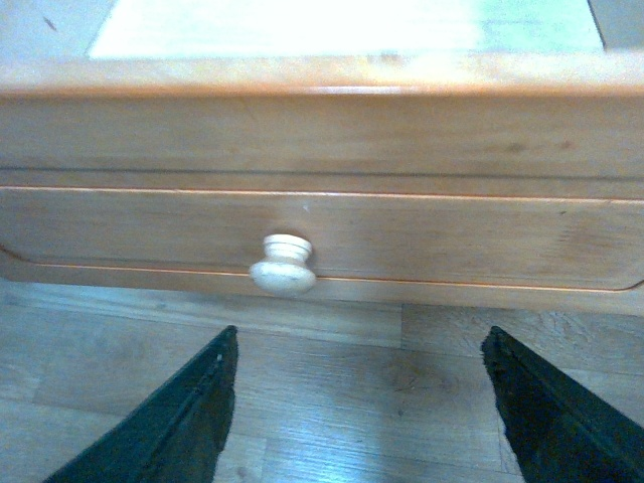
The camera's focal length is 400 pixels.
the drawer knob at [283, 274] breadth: 0.020 meters.
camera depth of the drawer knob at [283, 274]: 0.144 meters.
